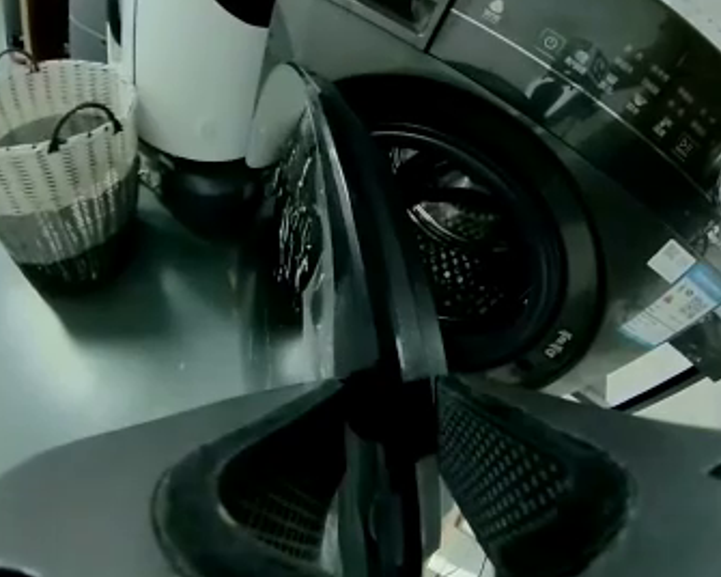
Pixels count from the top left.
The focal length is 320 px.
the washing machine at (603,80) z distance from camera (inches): 6.7
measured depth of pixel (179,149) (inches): 25.8
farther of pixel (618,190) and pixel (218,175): pixel (218,175)
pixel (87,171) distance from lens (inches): 18.0
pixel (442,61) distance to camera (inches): 8.8
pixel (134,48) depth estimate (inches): 19.2
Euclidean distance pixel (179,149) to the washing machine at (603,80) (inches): 31.2
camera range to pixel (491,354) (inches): 17.3
